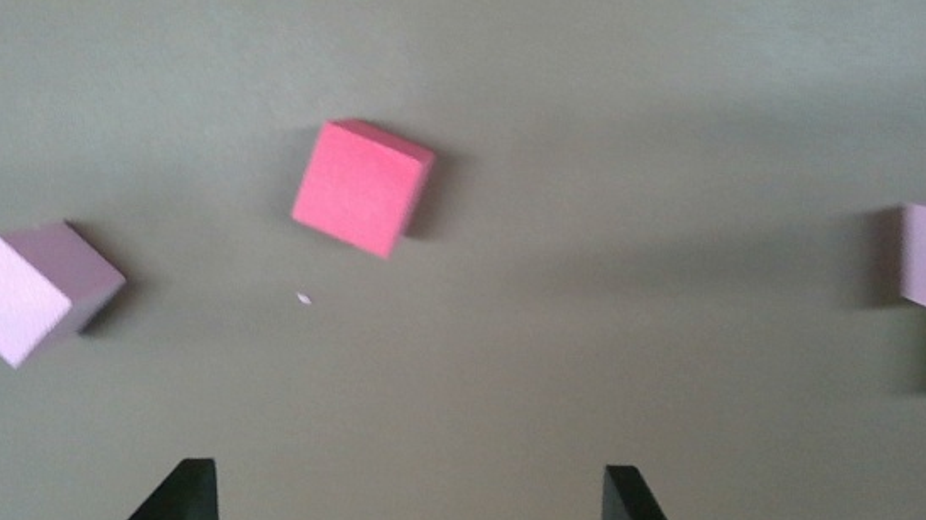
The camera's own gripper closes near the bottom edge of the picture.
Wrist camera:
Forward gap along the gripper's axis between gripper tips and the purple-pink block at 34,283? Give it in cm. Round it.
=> 23
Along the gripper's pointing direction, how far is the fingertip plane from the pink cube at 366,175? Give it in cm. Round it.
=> 21
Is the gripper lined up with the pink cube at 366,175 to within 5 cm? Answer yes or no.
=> no
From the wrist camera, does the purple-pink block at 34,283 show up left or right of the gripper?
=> left
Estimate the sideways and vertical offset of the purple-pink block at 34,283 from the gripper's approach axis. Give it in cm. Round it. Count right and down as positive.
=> -24, -2
